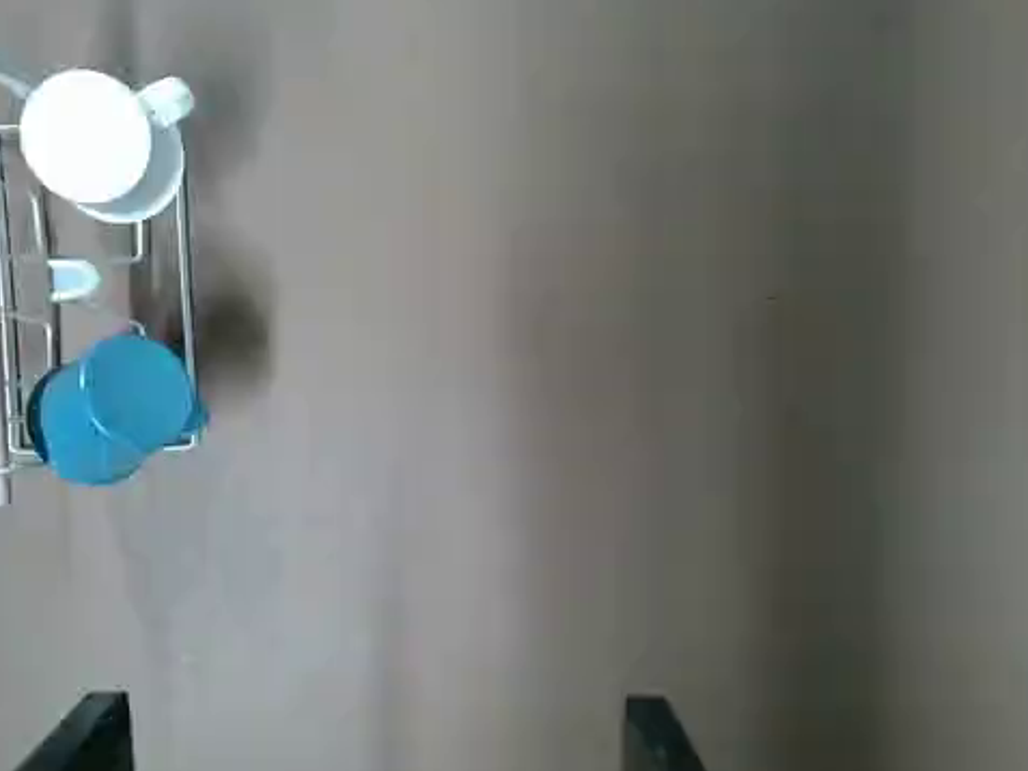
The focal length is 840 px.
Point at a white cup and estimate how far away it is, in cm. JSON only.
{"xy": [100, 141], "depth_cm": 42.5}
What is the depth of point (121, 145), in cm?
42.7
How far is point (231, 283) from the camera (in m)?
0.594
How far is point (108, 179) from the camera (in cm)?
42.9
